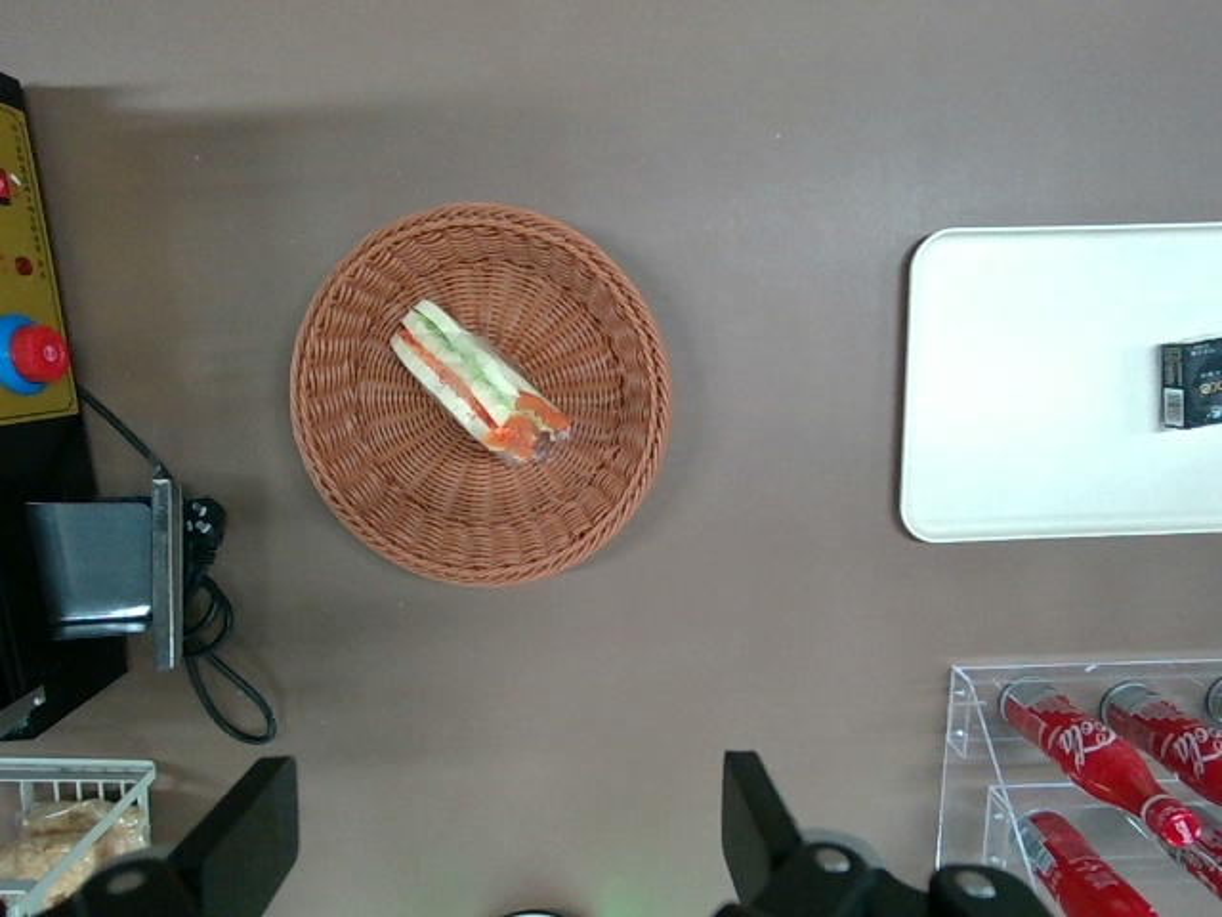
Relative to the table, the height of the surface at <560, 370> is 15 millimeters.
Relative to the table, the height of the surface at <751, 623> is 0 millimeters.
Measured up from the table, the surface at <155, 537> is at 71 millimeters.
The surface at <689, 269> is 0 millimeters above the table.
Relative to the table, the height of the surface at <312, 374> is 46 millimeters.
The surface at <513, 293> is 15 millimeters above the table.
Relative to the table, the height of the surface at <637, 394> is 32 millimeters.
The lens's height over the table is 628 millimeters.
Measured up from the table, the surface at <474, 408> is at 118 millimeters.
